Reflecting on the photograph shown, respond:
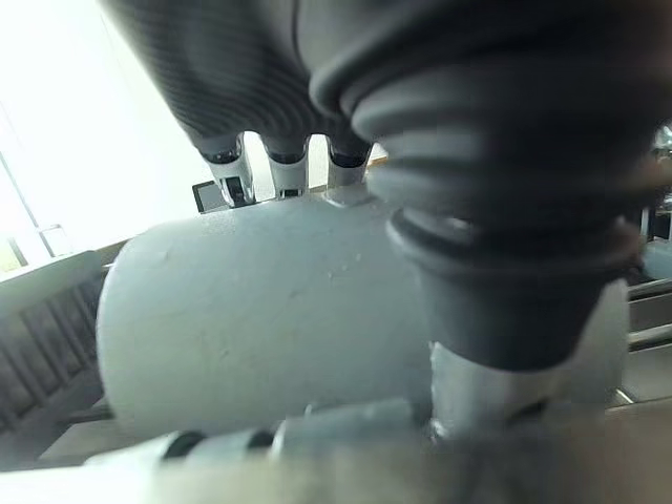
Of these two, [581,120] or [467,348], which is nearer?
[581,120]

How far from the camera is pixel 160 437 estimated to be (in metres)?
0.082

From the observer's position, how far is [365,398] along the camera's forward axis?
0.080m

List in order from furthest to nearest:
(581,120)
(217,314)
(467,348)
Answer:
(217,314) > (467,348) > (581,120)

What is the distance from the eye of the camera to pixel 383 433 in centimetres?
7.4

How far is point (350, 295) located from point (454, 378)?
31 mm

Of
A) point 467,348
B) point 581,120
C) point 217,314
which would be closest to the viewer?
point 581,120

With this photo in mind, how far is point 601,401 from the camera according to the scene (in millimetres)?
80

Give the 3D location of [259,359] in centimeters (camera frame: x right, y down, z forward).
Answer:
(-2.2, 2.5, 8.1)

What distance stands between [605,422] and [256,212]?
100mm

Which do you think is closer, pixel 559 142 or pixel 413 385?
pixel 559 142

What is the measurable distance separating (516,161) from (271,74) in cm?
5.0

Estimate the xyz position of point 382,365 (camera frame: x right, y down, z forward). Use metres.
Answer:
(0.009, 0.027, 0.081)

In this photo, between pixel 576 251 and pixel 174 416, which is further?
pixel 174 416

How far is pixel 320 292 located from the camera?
0.084 meters

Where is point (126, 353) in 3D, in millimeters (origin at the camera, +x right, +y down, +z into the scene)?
(-57, 24, 82)

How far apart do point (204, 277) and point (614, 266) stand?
0.091 m

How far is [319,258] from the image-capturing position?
88mm

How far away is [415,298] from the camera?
8.3 centimetres

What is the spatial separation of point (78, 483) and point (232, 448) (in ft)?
0.095

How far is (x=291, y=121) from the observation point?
0.080m

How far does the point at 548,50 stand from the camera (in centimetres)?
3.6

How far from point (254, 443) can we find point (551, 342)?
6.7cm
